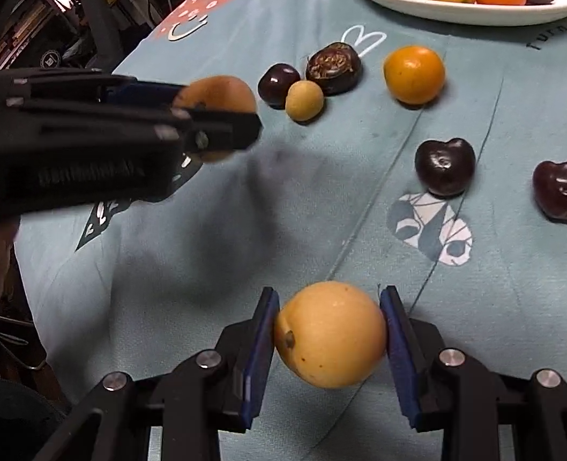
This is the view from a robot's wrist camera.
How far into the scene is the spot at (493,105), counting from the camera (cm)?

roughly 15.8 cm

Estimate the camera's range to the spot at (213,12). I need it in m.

roughly 0.372 m

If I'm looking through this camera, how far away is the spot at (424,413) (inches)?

roughly 2.5 in

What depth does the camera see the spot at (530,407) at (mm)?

roughly 55 mm

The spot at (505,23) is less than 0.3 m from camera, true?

yes

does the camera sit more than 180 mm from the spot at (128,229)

yes

